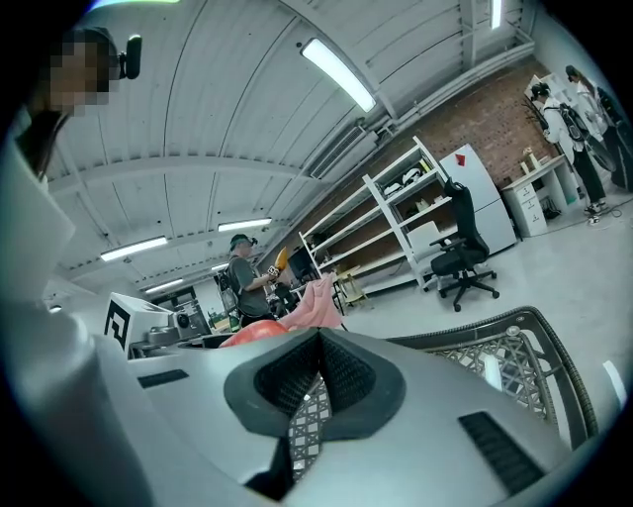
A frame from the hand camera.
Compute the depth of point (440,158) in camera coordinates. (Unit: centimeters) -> Point (440,158) sits about 186.1 centimeters away.
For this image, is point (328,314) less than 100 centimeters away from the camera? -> No
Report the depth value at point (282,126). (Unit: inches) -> I'd estimate 63.9 inches.
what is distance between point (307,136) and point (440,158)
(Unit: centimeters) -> About 226.9 centimeters.
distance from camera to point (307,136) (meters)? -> Close to 1.969 meters.
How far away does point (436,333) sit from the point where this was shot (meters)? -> About 0.302 meters.
